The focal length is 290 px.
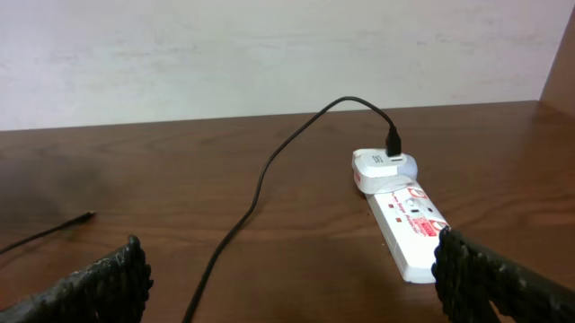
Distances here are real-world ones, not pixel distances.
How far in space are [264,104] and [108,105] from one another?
1.052 feet

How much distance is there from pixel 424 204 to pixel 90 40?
614 millimetres

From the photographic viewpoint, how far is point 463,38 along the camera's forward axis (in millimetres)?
551

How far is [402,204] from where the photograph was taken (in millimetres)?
321

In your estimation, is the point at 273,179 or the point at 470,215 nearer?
the point at 470,215

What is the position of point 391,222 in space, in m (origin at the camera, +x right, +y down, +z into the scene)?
(0.111, 0.065, 0.302)

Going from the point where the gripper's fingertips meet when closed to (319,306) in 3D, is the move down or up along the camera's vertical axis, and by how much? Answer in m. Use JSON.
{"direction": "down", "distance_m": 0.093}

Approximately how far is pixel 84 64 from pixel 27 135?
204 millimetres

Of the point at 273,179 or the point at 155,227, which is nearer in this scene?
the point at 155,227

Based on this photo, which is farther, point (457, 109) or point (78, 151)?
point (457, 109)

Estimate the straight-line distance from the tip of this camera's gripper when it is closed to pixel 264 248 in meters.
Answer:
0.23

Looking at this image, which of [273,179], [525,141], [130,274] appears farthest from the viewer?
[525,141]

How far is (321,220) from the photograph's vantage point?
344mm

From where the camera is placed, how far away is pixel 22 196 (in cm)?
41.3

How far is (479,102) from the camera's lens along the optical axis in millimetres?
621

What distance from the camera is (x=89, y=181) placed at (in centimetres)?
43.9

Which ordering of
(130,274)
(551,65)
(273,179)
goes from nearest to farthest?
(130,274) < (273,179) < (551,65)

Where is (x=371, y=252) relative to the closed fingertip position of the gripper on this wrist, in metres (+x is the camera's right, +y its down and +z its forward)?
(0.090, 0.061, 0.204)

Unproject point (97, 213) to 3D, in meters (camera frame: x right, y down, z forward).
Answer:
(-0.241, 0.070, 0.373)

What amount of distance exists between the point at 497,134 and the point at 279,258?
1.481ft

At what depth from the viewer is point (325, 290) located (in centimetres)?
26.6

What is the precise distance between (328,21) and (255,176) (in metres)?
0.32

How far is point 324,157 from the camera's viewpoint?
464mm

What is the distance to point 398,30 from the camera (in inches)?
21.32

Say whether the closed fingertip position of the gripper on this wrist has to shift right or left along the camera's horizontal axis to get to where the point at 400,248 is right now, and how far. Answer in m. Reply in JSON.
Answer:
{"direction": "right", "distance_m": 0.110}

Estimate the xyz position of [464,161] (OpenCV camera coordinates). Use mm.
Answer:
(272, 1, 436)

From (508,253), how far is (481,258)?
0.28 meters
